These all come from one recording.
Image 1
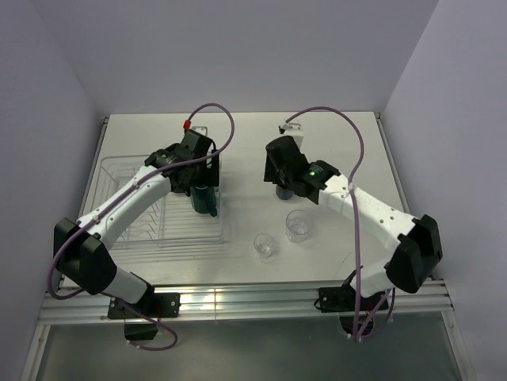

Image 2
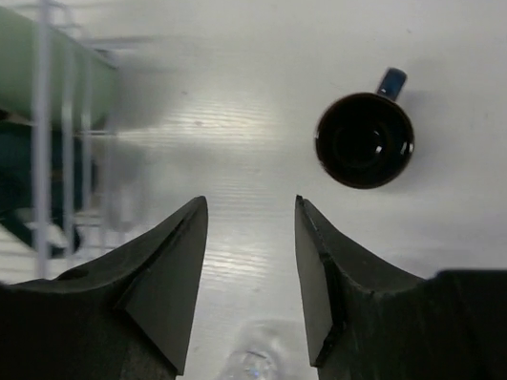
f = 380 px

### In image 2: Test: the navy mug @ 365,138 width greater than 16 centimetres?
No.

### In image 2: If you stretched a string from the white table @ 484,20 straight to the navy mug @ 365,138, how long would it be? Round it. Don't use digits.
Fourteen centimetres.

